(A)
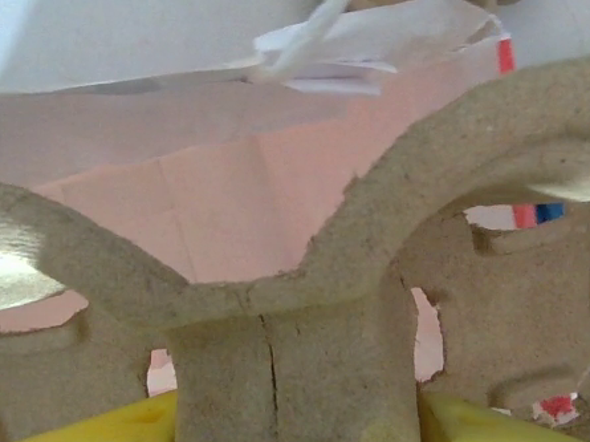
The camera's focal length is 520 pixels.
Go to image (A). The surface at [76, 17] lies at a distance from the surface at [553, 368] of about 34 cm.
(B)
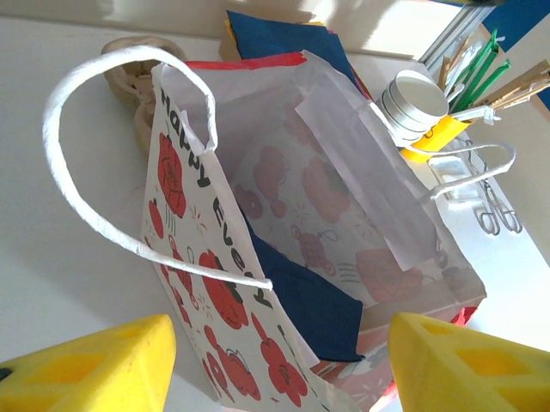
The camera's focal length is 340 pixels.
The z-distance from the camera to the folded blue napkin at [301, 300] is 26 cm.
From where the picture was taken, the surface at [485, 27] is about 75 cm away.
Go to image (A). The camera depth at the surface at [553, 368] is 10 cm.
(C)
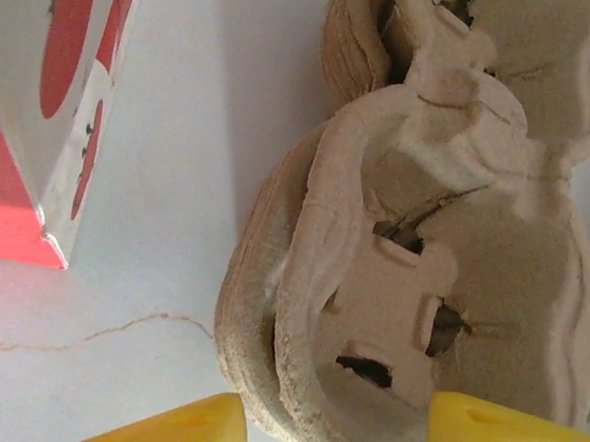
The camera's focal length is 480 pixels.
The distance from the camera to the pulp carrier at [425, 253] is 17 cm.
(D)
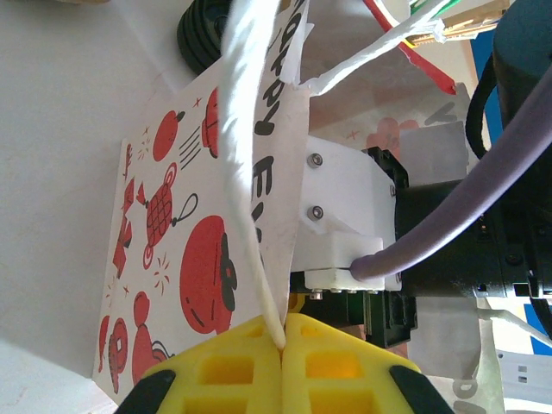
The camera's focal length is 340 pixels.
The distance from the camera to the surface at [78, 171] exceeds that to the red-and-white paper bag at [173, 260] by 11 cm.
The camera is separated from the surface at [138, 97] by 33 cm.
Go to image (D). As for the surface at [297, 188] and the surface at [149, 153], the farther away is the surface at [149, 153].
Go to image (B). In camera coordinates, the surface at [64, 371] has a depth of 7 cm.
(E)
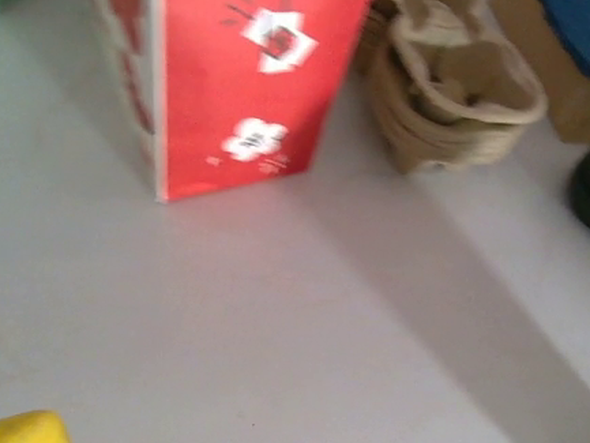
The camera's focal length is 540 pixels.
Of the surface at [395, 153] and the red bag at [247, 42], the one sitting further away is the surface at [395, 153].
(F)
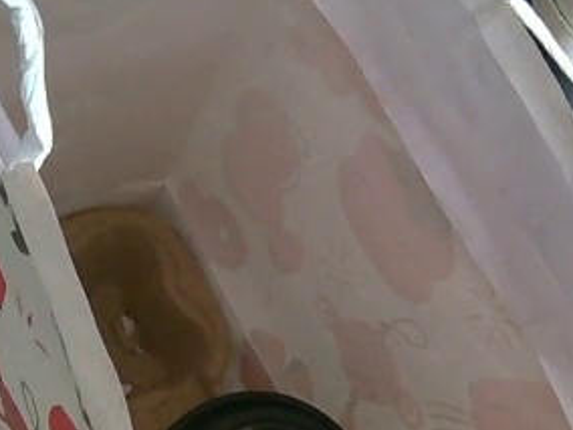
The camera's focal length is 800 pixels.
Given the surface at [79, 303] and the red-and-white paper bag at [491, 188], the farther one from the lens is the red-and-white paper bag at [491, 188].
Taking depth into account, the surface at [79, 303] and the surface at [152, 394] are 24 cm apart.
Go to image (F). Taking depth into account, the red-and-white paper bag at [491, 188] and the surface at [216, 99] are 14 cm apart.
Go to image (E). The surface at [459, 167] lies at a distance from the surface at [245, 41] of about 22 cm.
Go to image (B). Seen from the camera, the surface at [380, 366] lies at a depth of 19 cm.
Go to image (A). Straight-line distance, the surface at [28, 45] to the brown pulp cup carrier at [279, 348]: 33 cm.
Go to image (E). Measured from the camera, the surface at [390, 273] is 36 cm away.
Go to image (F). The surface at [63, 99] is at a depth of 28 cm.
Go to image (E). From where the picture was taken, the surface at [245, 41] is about 26 cm away.
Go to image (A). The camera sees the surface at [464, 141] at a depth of 6 cm.
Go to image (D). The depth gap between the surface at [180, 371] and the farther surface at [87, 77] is 24 cm.
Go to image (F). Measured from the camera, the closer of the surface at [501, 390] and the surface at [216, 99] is the surface at [501, 390].
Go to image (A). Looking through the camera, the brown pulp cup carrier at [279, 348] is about 7 cm away.
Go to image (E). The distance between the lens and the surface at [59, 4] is 44 cm.
